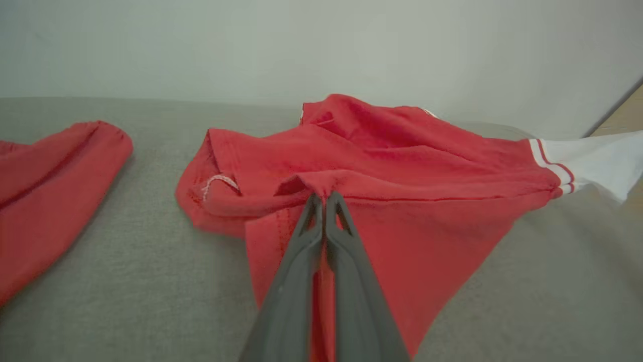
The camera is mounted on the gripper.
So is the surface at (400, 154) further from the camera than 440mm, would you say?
No.
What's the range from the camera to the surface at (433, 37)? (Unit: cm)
~53.3cm.
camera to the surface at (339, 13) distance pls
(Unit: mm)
~439mm.
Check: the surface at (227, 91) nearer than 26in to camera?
Yes.
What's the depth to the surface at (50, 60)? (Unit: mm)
~350mm.
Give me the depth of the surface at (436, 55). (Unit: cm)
~56.8cm.
